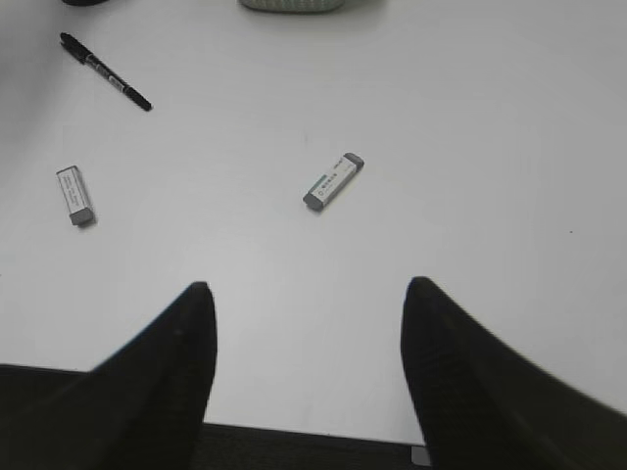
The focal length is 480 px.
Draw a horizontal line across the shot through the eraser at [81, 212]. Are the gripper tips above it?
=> No.
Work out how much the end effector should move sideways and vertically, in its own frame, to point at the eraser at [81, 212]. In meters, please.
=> Left: 0.177 metres, down: 0.082 metres.
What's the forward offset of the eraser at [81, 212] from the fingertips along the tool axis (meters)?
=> ~0.255 metres.
